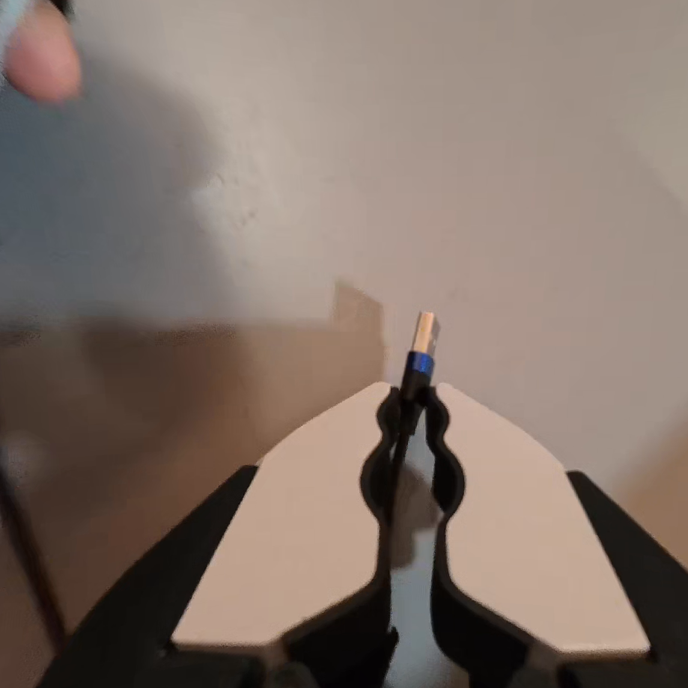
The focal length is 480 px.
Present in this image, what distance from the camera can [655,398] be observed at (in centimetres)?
16.3

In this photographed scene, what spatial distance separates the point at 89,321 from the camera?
0.168 m

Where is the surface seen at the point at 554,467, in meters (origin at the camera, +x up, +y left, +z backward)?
(-0.025, -0.043, -0.089)

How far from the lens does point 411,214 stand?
0.619ft

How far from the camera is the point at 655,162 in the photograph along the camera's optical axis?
0.670 feet

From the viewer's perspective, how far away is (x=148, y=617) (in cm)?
6.7

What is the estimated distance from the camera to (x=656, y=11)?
0.238m

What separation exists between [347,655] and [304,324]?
4.56 inches

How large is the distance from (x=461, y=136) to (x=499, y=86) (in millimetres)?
33

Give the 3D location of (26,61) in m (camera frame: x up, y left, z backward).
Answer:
(0.053, 0.060, -0.116)

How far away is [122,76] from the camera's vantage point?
8.03 inches

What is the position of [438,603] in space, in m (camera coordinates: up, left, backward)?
(-0.041, -0.015, -0.070)

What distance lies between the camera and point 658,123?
21.2cm

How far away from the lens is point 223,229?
0.183 metres
